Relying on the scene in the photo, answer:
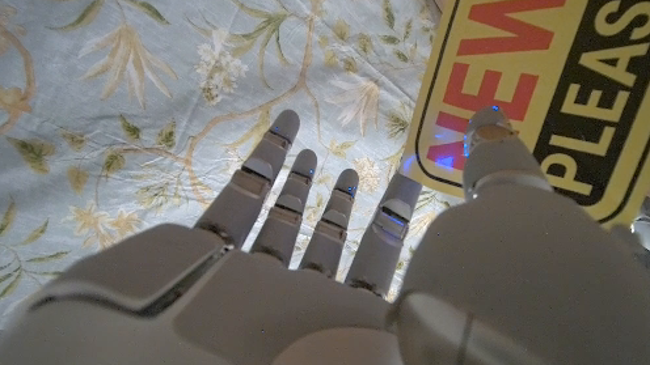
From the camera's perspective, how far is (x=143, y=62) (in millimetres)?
439

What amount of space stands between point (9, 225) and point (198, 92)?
1.103ft

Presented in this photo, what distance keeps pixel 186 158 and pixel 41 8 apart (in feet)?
0.752

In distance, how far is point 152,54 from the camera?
1.439 feet

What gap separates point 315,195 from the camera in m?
0.615

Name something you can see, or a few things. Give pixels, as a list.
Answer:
- sticker (564,77)

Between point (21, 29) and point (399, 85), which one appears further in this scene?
point (399, 85)

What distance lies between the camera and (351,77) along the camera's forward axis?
0.545 m

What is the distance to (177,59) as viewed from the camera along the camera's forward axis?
451mm

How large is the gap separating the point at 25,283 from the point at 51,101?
294 millimetres

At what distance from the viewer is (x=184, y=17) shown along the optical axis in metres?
0.435

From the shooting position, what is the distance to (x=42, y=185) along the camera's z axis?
0.443 metres

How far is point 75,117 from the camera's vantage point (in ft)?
1.423

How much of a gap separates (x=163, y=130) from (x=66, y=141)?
12.8 cm

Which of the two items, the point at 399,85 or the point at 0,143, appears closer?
the point at 0,143

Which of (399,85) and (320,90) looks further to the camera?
(399,85)

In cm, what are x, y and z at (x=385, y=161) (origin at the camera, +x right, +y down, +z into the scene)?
(13.1, -4.0, 62.6)

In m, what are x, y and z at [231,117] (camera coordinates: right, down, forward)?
(-0.154, -0.098, 0.493)
